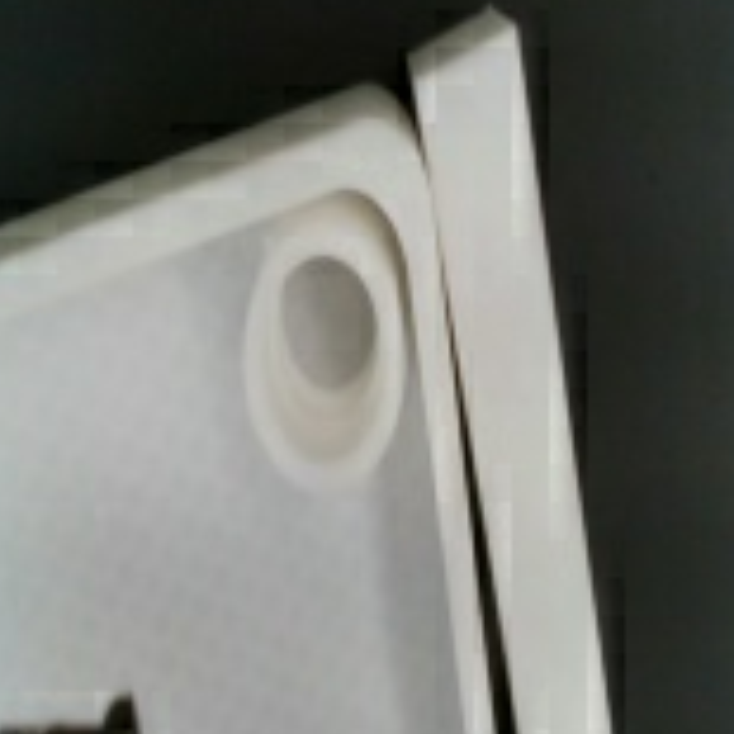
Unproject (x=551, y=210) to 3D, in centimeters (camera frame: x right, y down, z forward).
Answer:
(4.5, -2.1, 17.9)

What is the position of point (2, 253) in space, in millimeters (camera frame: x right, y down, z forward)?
(-74, -13, 157)

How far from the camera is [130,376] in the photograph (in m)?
0.183

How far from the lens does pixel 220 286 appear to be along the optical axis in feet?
0.584

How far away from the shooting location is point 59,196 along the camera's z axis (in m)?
0.177

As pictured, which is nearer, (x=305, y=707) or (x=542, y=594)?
(x=542, y=594)

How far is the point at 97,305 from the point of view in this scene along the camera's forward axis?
18.0 cm

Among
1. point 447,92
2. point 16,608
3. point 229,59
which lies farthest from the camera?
point 16,608

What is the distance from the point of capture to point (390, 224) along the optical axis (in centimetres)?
15.6

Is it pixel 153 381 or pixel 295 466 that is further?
pixel 153 381

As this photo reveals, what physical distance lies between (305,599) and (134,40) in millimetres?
86

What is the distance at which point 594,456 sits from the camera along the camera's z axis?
19.0cm

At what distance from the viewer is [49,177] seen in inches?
6.95

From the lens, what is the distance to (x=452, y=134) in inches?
5.83

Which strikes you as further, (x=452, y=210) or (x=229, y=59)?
(x=229, y=59)

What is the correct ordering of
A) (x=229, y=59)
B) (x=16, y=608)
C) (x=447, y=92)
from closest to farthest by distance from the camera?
(x=447, y=92) → (x=229, y=59) → (x=16, y=608)

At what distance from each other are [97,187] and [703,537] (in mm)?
160

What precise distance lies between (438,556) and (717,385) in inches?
2.97

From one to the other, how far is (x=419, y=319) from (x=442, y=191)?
0.016 m

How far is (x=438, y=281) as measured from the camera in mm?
153

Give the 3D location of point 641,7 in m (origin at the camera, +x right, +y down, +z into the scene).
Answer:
(0.064, -0.047, 0.171)

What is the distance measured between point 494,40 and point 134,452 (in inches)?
4.07

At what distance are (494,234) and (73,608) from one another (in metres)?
0.121
